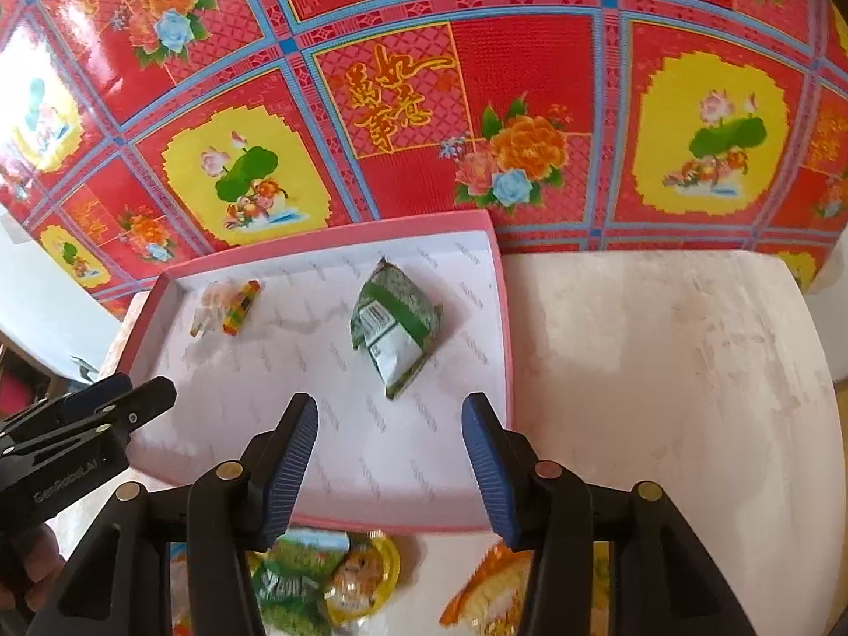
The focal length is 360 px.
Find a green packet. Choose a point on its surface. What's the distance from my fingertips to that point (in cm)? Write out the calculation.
Where the fingertips would meet: at (393, 407), depth ≈ 12.9 cm
Green packet: at (395, 321), depth ≈ 17.5 cm
Ahead = object depth - fingertip depth = 17.5 - 12.9 = 4.6 cm
Right of the fingertips ≈ 0.1 cm
Down from the fingertips ≈ -3.0 cm
Total distance = √(ahead² + right² + down²) = √(4.6² + 0.1² + (-3.0)²) = 5.5 cm
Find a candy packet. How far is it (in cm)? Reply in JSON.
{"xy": [223, 305], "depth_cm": 24.0}
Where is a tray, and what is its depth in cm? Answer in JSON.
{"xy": [389, 466], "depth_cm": 16.5}
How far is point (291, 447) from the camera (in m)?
0.088
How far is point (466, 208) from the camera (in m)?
0.205
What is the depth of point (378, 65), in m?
0.140
